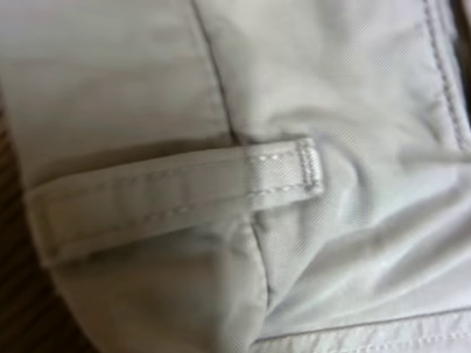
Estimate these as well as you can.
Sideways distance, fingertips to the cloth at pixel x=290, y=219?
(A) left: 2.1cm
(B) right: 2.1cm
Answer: B
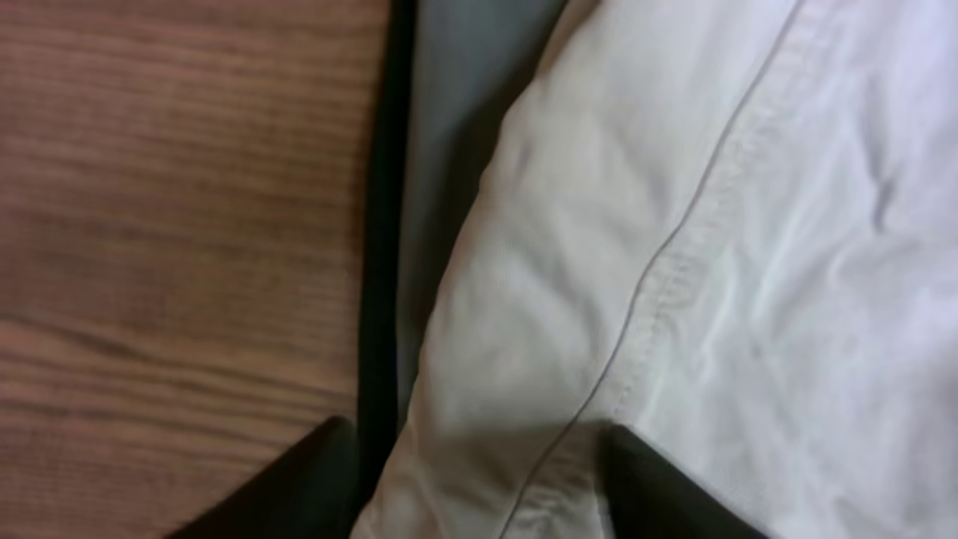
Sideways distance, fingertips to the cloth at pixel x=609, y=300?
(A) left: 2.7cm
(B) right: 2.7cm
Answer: B
